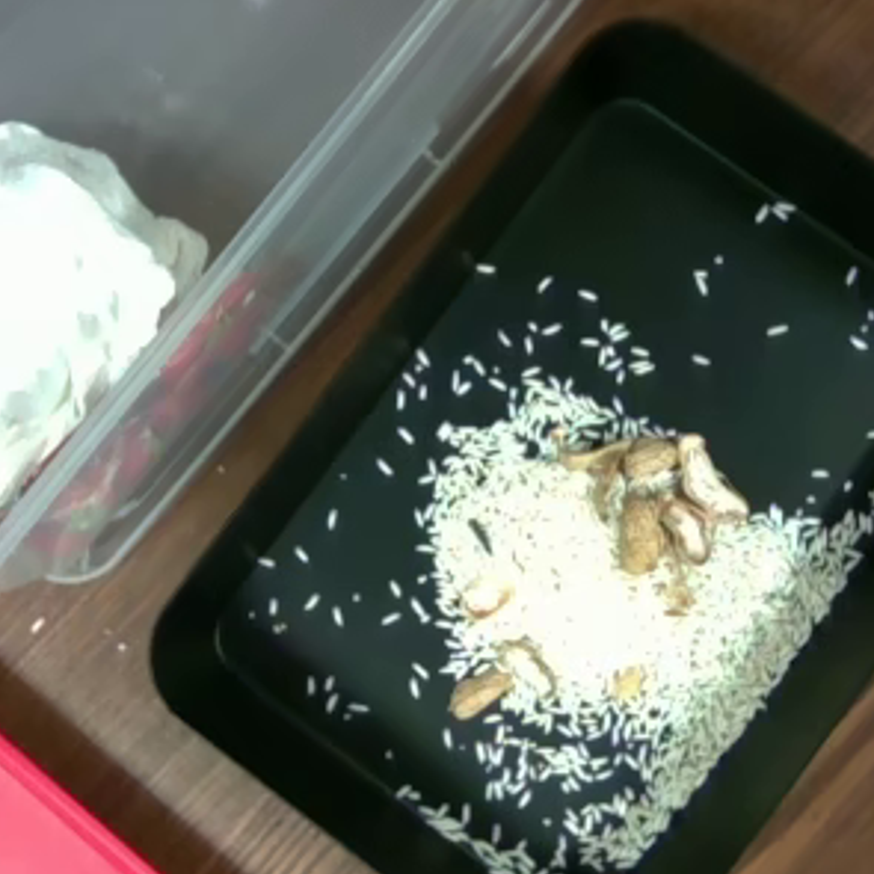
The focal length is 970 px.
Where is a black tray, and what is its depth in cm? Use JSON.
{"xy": [665, 146], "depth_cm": 33.7}
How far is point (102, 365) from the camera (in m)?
0.315
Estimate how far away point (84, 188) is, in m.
0.304
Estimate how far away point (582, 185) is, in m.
0.338
